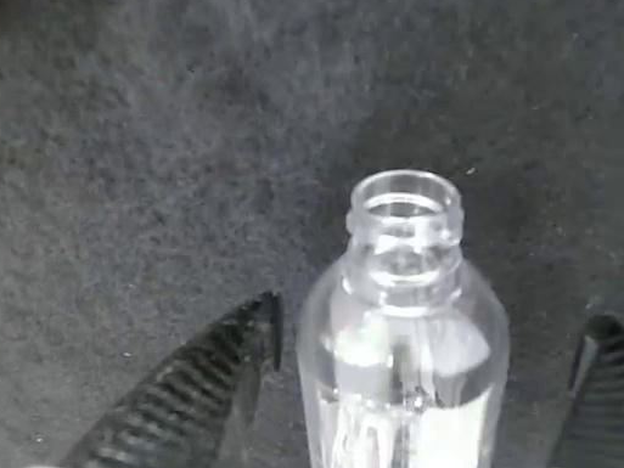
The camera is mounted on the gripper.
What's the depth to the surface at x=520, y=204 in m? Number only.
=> 0.11
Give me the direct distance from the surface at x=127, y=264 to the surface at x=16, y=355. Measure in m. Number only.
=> 0.06
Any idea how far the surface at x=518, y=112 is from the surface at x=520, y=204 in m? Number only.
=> 0.02
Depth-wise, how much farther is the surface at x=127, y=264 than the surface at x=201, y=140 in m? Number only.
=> 0.02
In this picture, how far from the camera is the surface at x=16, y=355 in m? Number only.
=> 0.17
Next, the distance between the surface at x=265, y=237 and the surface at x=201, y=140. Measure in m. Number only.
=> 0.03
